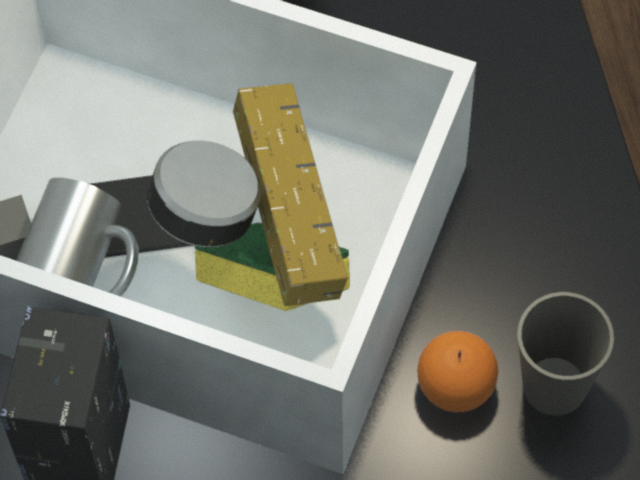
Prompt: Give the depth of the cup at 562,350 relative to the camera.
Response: I'd estimate 177 cm.

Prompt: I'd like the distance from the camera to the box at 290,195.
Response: Looks like 169 cm.

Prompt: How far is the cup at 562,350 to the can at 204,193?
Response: ~33 cm

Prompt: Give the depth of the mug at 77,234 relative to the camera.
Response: Roughly 175 cm from the viewpoint.

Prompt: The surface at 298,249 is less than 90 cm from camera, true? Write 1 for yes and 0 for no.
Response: 0

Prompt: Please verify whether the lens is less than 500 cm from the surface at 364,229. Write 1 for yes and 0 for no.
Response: 1

